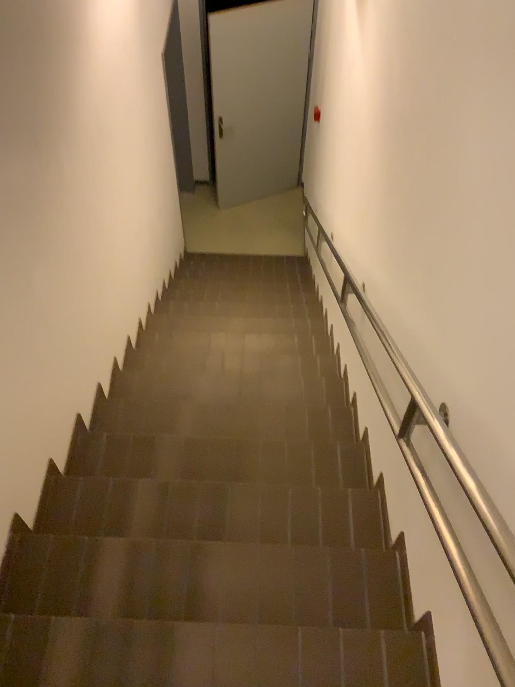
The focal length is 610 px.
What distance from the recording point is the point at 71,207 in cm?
235

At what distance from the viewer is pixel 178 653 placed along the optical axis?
1.54 meters

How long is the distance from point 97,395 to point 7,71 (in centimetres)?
148

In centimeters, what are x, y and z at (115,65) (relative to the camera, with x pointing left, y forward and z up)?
(69, 298, 136)

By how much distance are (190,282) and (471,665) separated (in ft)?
12.6

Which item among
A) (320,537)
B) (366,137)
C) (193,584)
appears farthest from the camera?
(366,137)

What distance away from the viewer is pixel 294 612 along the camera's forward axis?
69.7 inches

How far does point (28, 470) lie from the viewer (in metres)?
1.94

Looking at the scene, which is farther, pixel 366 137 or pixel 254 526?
pixel 366 137

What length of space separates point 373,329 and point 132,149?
1829 millimetres

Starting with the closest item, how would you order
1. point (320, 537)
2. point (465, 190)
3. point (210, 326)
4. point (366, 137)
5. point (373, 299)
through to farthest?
point (465, 190) < point (320, 537) < point (373, 299) < point (366, 137) < point (210, 326)

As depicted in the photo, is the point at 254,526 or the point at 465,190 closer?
the point at 465,190

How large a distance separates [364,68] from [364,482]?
188 centimetres

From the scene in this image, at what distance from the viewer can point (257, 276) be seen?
4976mm

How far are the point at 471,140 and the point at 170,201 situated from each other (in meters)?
3.61

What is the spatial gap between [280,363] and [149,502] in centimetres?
139

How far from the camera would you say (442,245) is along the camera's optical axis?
1.54 metres

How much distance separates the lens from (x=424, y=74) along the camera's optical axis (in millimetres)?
1731

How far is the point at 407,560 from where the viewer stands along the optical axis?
1.80 metres

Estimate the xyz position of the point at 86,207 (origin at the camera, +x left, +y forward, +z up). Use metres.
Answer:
(0.71, 2.54, 0.57)

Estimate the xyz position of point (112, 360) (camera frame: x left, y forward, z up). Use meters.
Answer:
(0.73, 3.09, -0.09)

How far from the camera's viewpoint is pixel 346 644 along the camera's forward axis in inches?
61.7
